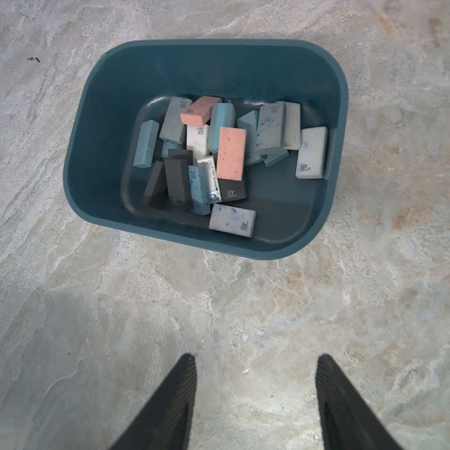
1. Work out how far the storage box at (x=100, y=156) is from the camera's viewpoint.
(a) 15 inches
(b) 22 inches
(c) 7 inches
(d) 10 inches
d
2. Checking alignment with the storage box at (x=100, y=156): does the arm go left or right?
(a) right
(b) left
b
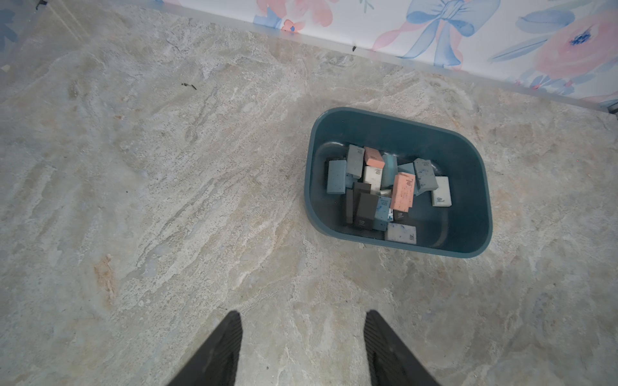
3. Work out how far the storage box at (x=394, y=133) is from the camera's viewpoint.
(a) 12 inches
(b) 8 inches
a
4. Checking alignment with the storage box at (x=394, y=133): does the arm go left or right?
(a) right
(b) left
a
